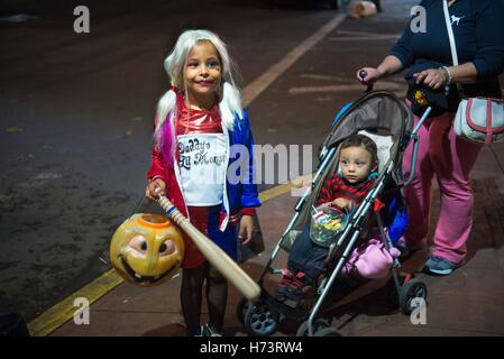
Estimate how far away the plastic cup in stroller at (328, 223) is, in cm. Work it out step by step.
Edges: (328, 203), (328, 247)
Real span ≈ 24.8 cm
Apparent span = 247 − 203 = 44 px
Focal length ≈ 660 px
Distance = focal length × real span ÷ apparent span = 660 × 24.8 ÷ 44 = 372.0 cm
